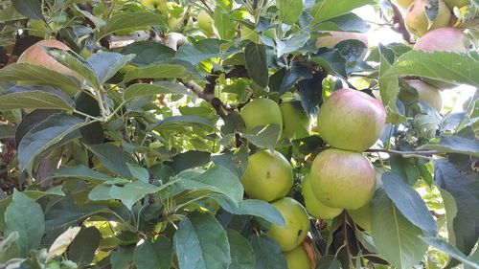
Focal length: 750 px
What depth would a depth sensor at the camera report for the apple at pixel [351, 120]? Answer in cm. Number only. 80.7
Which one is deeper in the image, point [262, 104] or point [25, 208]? point [262, 104]
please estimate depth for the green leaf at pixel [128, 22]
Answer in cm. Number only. 87.4
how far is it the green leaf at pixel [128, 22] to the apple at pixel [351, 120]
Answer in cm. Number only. 28.4
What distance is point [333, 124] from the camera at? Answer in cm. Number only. 82.1
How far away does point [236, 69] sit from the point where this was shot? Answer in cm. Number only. 93.0
